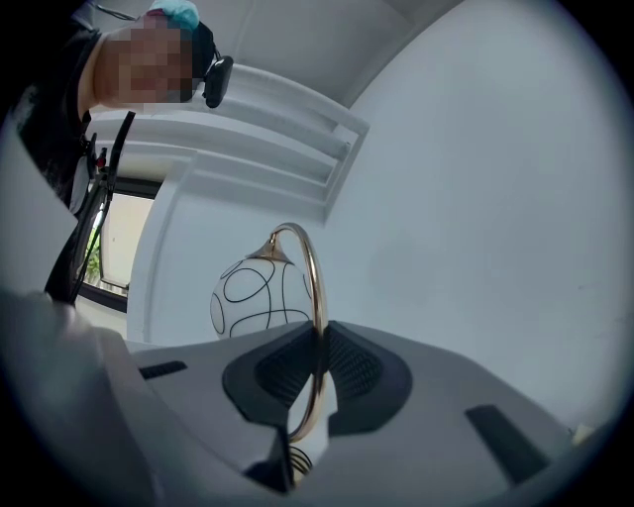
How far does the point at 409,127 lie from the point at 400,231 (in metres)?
0.43

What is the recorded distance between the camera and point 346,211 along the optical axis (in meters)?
0.78

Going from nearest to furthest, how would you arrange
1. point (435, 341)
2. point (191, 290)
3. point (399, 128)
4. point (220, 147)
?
point (435, 341)
point (399, 128)
point (191, 290)
point (220, 147)

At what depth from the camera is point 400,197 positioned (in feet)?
1.56

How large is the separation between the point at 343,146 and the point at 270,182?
0.53 metres

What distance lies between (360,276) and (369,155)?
0.59m

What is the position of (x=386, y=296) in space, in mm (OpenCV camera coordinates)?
(231, 157, 473)

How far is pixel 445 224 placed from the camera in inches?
12.84

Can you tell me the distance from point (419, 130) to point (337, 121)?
0.46 m

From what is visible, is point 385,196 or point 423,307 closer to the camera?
point 423,307

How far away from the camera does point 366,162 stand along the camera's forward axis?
675mm

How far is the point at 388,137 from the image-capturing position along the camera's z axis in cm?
53.8

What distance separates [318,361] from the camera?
0.299ft

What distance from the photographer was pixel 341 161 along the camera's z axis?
91.8cm

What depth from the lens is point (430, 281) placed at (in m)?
0.35

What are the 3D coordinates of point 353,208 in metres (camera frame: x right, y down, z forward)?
(0.173, -0.213, 0.729)

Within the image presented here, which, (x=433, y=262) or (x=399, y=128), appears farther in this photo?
(x=399, y=128)

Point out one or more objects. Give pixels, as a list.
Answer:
- globe [253, 292]
- stem [317, 394]
